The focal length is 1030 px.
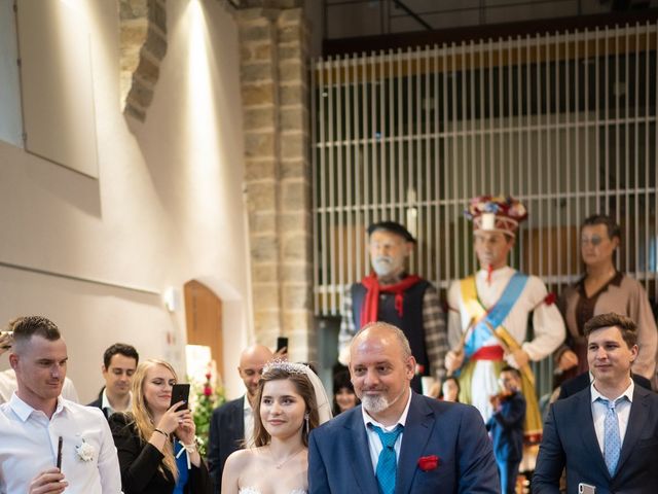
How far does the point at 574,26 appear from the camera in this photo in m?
10.6

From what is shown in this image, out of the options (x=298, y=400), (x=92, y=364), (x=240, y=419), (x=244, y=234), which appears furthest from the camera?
(x=244, y=234)

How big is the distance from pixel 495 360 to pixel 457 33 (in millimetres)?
4175

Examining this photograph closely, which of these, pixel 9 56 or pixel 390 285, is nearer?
pixel 9 56

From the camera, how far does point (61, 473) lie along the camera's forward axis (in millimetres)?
3656

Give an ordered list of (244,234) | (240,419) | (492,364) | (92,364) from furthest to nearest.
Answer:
(244,234)
(492,364)
(92,364)
(240,419)

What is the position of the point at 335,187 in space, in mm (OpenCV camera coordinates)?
(68, -603, 10508)

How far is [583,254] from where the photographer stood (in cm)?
855

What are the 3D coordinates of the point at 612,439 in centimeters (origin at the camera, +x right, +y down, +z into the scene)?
(124, 84, 450)

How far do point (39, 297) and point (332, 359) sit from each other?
19.4ft

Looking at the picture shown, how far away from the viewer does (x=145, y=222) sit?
25.2ft

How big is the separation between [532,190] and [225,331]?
10.7 ft

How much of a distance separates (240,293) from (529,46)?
368cm

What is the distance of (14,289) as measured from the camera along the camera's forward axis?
5.88 m

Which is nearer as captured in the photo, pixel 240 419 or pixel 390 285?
pixel 240 419

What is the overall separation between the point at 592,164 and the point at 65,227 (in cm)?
546

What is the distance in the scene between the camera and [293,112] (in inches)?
401

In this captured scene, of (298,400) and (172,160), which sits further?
(172,160)

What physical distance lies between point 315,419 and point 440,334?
14.6 feet

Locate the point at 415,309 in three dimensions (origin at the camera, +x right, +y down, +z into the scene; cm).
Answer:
(73, 52, 862)

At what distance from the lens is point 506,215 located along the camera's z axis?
862 centimetres

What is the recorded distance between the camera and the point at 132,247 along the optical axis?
7430 mm

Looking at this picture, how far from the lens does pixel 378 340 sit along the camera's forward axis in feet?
11.3
